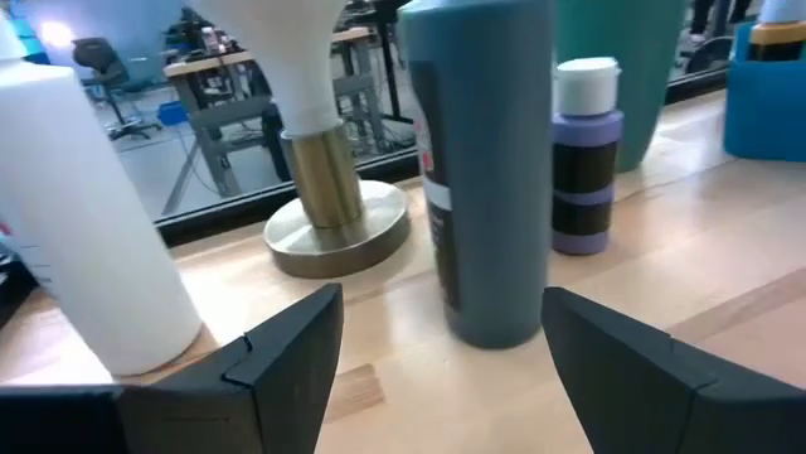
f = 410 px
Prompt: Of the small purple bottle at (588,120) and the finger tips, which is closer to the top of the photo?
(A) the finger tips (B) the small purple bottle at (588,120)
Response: (B)

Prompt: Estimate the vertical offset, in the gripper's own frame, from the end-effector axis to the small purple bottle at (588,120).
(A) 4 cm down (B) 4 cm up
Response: (B)

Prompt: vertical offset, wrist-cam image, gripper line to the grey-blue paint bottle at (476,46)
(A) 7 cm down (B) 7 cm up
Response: (B)

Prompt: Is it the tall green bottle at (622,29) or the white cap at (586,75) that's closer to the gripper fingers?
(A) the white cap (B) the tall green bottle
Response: (A)

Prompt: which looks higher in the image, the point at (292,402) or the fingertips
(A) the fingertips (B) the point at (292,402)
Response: (A)

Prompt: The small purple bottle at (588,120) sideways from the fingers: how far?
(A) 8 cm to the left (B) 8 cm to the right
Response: (B)

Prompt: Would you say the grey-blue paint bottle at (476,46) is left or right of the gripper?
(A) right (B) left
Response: (A)

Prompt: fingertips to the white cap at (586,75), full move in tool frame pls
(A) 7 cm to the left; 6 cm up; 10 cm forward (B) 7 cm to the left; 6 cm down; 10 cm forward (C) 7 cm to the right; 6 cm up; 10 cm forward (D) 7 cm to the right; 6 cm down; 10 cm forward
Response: (C)

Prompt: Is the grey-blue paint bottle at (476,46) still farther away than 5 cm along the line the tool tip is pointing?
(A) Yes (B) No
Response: (B)

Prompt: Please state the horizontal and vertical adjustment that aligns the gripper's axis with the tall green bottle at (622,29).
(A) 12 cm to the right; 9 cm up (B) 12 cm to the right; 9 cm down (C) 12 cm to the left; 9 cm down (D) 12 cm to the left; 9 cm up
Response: (A)

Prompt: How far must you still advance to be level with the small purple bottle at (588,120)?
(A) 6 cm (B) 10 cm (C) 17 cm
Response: (B)

